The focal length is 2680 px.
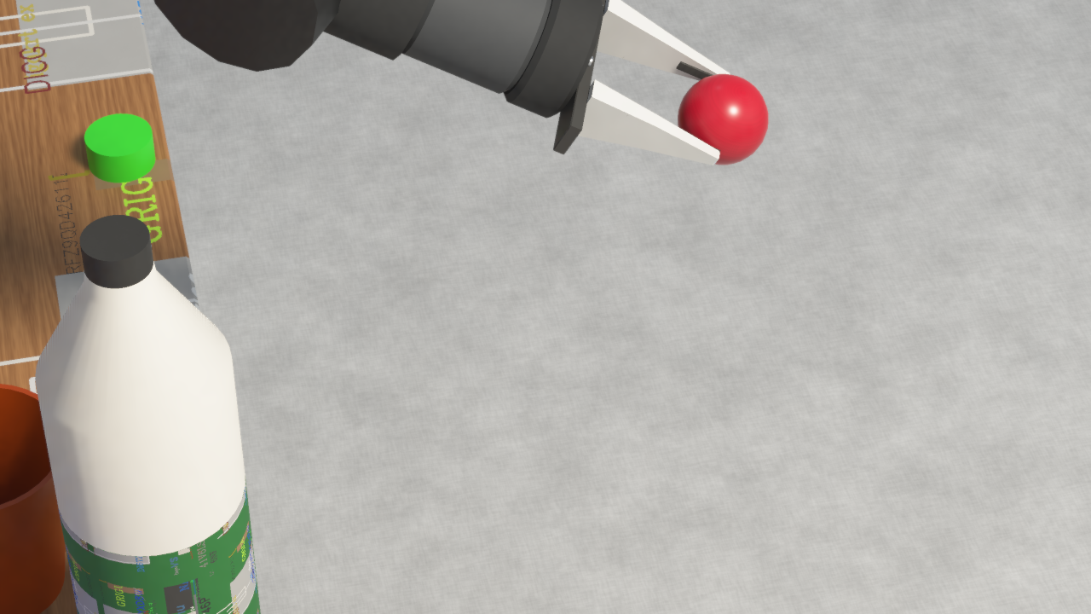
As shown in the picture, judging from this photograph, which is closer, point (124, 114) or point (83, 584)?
point (83, 584)

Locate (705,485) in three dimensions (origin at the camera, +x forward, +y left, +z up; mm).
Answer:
(2437, -145, -163)

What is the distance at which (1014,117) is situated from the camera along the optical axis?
9.259 ft

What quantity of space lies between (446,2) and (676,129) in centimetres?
12.4

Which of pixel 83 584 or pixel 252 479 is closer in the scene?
pixel 83 584

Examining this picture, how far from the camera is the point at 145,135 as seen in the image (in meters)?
1.65

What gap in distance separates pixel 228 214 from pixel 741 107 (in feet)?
5.00

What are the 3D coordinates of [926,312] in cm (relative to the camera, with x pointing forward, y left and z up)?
(260.4, -37.1, -0.5)

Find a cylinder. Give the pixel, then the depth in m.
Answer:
(119,147), 1.644 m

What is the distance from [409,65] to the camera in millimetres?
2886

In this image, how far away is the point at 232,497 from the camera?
1.24 m

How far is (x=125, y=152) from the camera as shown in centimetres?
164.2

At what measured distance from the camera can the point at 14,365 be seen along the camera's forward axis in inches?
60.49

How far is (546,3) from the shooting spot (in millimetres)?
1212

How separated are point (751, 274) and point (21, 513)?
55.11 inches

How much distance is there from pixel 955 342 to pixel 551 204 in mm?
438

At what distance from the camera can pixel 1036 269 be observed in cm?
265.0
